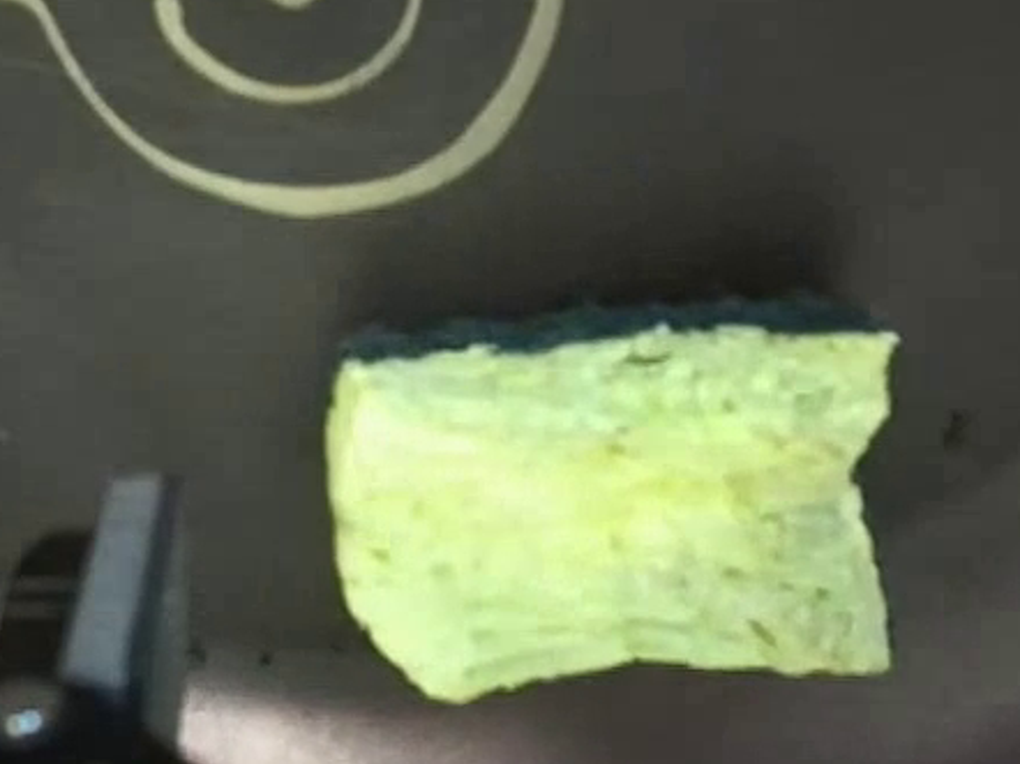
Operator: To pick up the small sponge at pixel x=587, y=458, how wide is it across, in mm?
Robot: The small sponge at pixel x=587, y=458: about 59 mm.
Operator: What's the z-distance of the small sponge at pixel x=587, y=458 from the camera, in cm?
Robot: Roughly 19.1 cm from the viewpoint.
